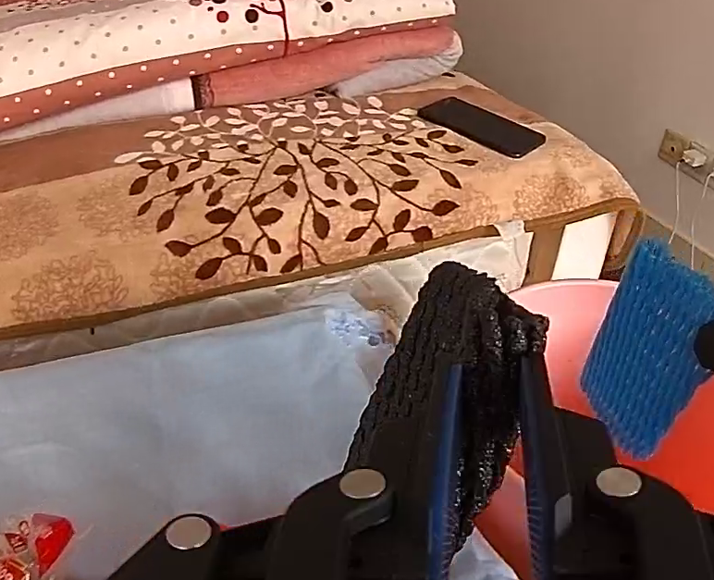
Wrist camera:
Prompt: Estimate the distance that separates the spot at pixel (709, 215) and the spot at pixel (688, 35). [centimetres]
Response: Straight line: 48.0 cm.

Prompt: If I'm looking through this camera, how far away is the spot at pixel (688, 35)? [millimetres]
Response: 1163 mm or so.

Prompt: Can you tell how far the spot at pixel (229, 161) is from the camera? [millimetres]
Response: About 553 mm from the camera.

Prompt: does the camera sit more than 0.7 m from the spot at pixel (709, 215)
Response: Yes

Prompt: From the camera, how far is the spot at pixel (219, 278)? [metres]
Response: The camera is 0.475 m from the spot at pixel (219, 278).

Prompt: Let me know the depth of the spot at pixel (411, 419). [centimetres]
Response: Roughly 10.4 cm.

